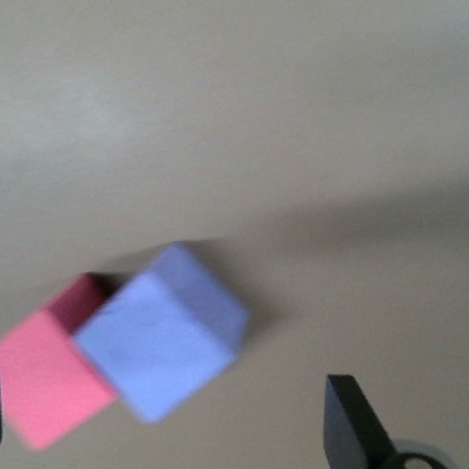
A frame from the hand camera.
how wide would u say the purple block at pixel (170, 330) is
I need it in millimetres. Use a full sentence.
Measured across, the purple block at pixel (170, 330) comes to 81 mm.
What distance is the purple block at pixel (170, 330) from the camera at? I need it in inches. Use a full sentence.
In this image, the depth of the purple block at pixel (170, 330) is roughly 10.6 in.
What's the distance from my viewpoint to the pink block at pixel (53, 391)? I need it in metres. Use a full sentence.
The pink block at pixel (53, 391) lies at roughly 0.288 m from the camera.
